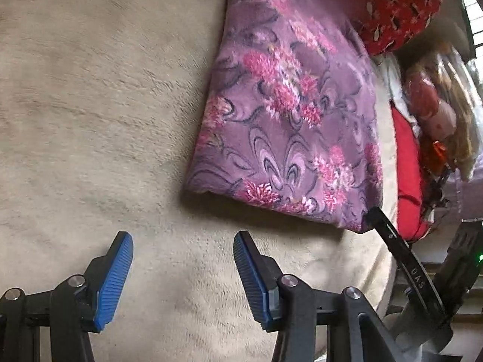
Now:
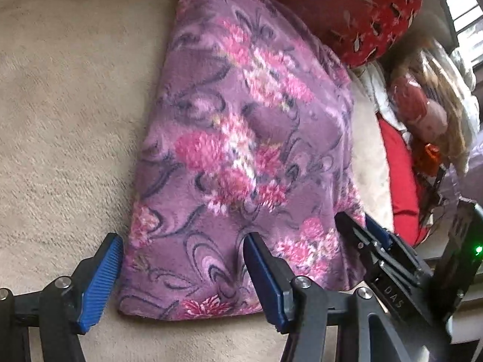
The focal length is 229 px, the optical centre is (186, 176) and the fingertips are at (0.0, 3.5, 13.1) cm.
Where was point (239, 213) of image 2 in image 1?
[289, 121]
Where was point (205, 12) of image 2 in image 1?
out of view
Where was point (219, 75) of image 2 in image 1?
[271, 19]
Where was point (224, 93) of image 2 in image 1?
[276, 30]
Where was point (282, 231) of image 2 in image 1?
[317, 148]
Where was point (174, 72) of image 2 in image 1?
[237, 17]
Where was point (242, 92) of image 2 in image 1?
[289, 33]
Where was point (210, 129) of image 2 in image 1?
[267, 52]
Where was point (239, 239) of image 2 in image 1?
[289, 144]
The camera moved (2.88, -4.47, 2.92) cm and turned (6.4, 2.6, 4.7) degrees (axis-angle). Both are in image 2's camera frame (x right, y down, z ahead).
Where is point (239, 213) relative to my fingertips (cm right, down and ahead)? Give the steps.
Match in image 1: (289, 121)
Lens distortion: too large to triangulate
Estimated depth: about 11.9 cm
Right of the camera: about 2.9 cm
Down from the camera: about 2.0 cm
Offset = (right, down, depth) - fingertips = (2.9, 2.0, 11.9) - (0.0, 3.5, 13.1) = (2.9, -1.5, -1.2) cm
Between the fingers? maybe
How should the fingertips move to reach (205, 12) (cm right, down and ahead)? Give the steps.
Match in image 1: out of view, so can't triangulate
Estimated depth: about 12.9 cm
Right of the camera: about 1.4 cm
Down from the camera: about -11.4 cm
Offset = (right, down, depth) - fingertips = (1.4, -11.4, 12.9) - (0.0, 3.5, 13.1) = (1.4, -14.9, -0.2) cm
Between the fingers? no
